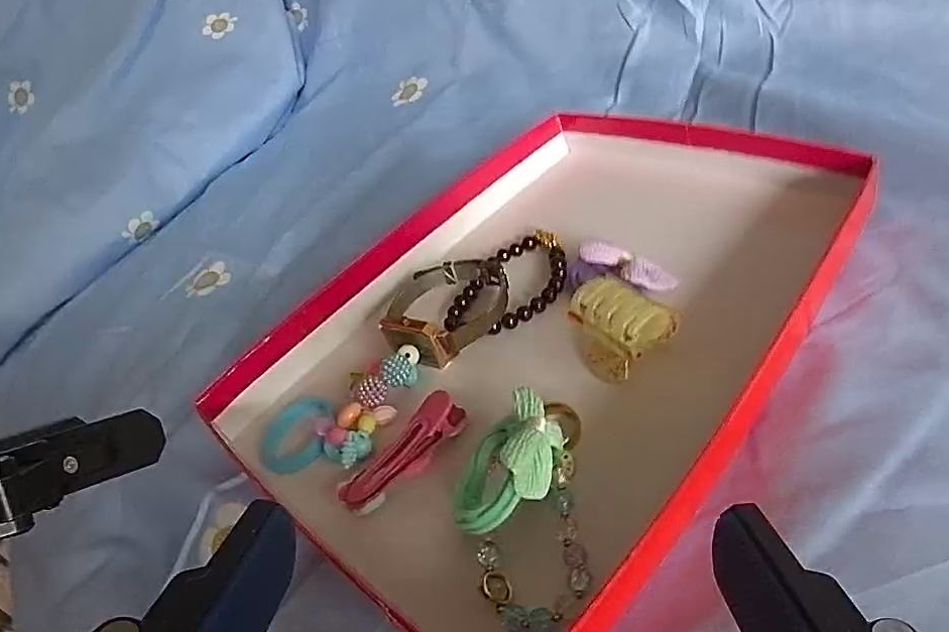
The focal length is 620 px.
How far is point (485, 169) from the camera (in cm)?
35.8
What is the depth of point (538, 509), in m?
0.201
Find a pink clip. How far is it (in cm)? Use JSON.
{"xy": [399, 455], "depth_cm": 22.9}
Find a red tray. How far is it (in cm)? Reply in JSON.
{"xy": [768, 374], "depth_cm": 19.3}
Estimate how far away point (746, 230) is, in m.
0.284
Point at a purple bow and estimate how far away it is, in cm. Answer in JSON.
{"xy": [627, 264], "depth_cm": 27.5}
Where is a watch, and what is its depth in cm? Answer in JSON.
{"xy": [420, 325], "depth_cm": 26.6}
